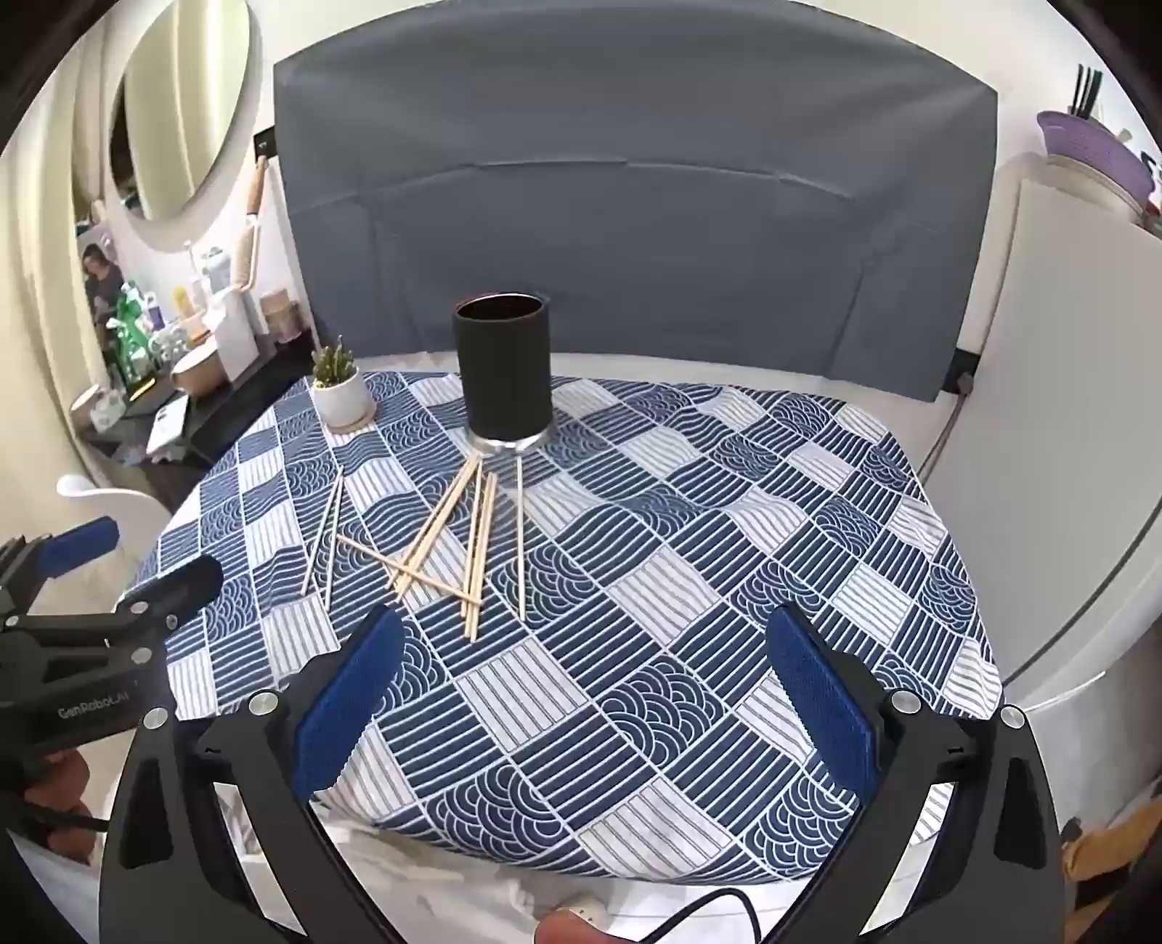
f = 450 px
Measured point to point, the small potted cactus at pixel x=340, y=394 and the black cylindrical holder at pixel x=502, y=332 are 10 inches apart.
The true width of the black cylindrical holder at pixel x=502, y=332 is 4 inches.
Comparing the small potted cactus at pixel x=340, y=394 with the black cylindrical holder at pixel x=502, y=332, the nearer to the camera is the black cylindrical holder.
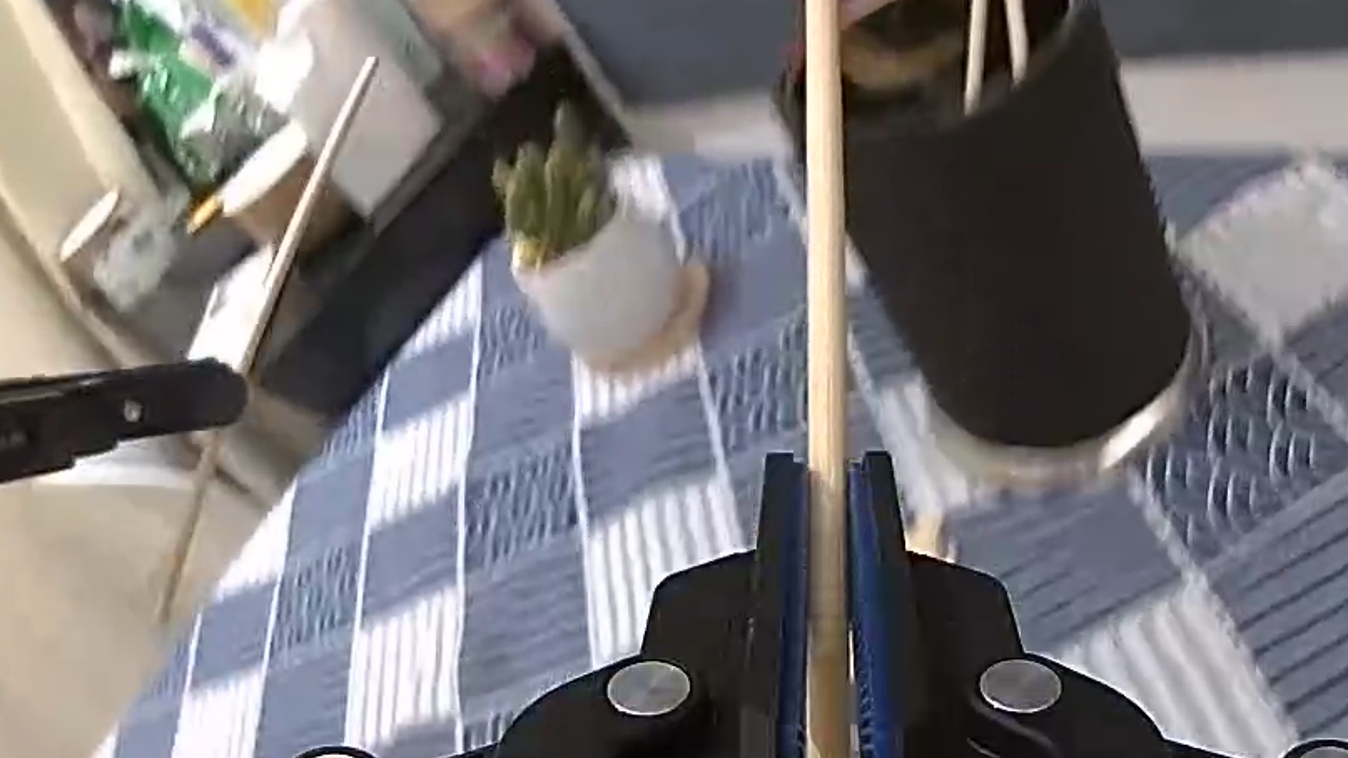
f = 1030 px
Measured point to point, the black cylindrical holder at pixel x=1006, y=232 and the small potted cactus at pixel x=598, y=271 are 10 inches apart.
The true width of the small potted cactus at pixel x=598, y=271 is 3 inches.
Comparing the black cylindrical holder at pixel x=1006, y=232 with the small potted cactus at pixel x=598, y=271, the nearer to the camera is the black cylindrical holder.
